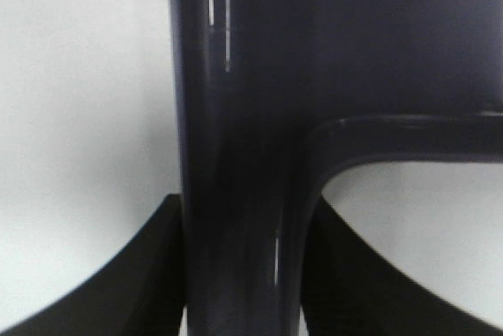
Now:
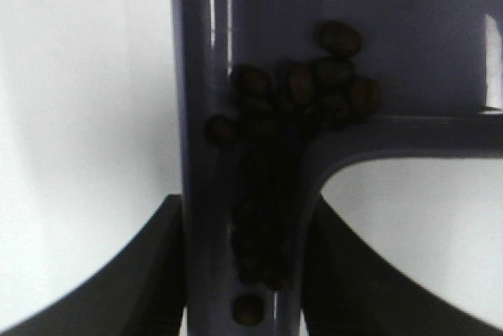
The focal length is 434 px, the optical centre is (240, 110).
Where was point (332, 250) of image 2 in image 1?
on the gripper
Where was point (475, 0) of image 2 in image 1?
out of view
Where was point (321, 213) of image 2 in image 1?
on the gripper
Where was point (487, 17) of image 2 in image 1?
out of view
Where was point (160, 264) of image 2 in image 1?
on the gripper
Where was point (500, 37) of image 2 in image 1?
out of view
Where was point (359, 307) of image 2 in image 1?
on the gripper
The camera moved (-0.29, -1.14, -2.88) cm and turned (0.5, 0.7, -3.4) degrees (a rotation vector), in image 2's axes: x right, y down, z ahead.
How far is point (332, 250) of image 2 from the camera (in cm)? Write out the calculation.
In image 1: it moves with the camera, so can't triangulate
Estimated depth ≈ 8.8 cm
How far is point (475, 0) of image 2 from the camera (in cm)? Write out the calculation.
In image 1: out of view, so can't triangulate
Estimated depth ≈ 11.9 cm
